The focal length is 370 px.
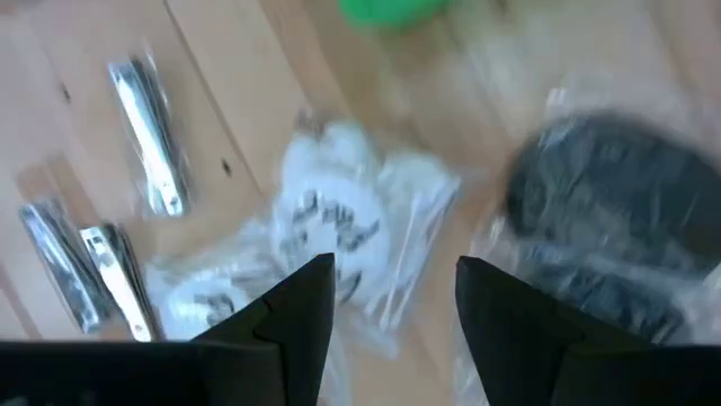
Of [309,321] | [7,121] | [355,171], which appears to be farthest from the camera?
[7,121]

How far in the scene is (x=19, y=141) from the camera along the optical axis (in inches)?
8.19

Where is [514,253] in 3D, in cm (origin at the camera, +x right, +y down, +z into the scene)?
(7.4, 2.4, 17.7)

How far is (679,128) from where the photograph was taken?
0.163 m

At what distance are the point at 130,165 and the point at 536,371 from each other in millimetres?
216

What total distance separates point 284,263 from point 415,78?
0.107 metres

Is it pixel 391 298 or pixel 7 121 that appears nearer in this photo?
pixel 391 298

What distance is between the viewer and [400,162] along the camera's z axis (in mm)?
160

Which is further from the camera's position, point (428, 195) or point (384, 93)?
point (384, 93)

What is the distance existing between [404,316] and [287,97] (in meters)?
0.127

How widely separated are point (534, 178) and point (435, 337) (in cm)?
9.3

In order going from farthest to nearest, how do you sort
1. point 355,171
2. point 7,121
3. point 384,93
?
1. point 7,121
2. point 384,93
3. point 355,171

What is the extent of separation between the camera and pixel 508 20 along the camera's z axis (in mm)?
168

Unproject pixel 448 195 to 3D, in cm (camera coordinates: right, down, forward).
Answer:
(3.8, -0.4, 16.1)

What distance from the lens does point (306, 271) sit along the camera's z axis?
0.090m

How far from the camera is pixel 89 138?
0.663 ft

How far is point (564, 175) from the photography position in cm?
16.7

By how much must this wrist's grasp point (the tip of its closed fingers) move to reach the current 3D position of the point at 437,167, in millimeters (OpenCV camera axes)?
(23, -35, 52)

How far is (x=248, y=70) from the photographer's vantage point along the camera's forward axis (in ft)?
0.611

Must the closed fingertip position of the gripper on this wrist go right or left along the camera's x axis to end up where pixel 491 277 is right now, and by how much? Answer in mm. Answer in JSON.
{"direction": "right", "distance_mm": 20}

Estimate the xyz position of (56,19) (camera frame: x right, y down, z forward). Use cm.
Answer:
(-16.5, -10.0, 19.7)

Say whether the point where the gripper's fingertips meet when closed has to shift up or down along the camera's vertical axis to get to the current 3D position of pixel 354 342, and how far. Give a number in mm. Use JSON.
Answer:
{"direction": "down", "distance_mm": 55}

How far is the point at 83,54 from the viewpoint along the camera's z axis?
19.7 cm

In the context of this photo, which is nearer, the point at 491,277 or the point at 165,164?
the point at 491,277

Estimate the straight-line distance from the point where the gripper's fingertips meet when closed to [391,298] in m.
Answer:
0.068

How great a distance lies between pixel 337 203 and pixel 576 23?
0.445ft

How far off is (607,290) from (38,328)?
0.314 metres
